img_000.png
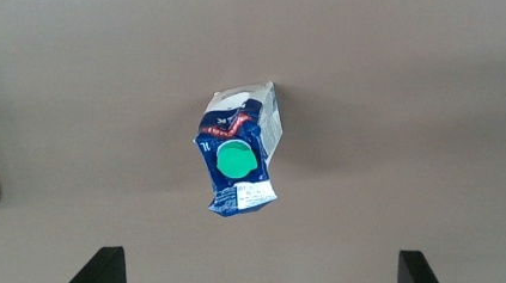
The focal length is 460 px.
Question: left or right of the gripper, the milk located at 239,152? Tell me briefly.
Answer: Looks like left.

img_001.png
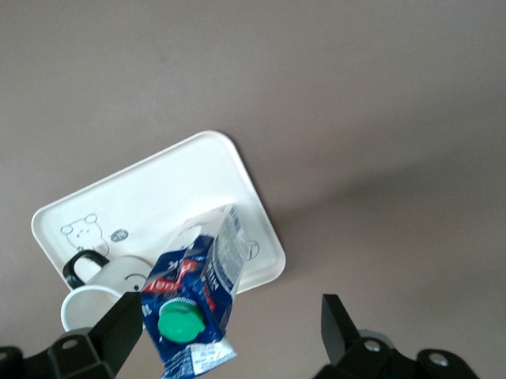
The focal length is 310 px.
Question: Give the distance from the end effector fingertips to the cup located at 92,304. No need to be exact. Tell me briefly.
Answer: 33 cm away.

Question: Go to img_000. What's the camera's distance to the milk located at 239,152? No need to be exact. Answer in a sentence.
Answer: It's about 40 cm away.

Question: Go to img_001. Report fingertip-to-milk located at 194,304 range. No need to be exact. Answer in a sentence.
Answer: The fingertips are 8 cm from the milk located at 194,304.

